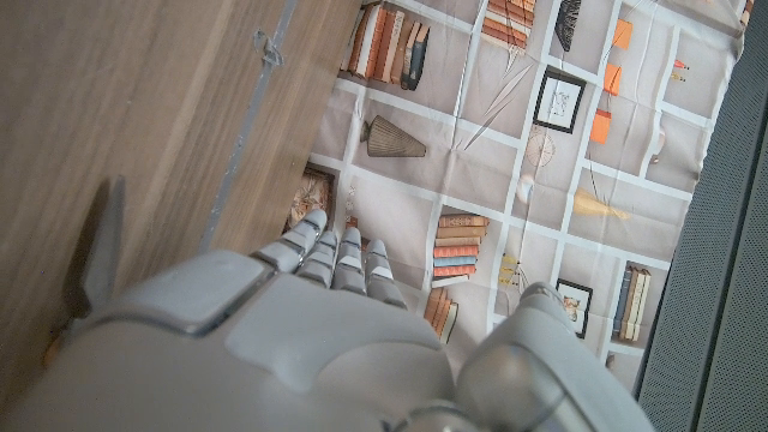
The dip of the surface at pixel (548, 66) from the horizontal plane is 89°.
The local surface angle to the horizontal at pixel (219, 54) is 0°.
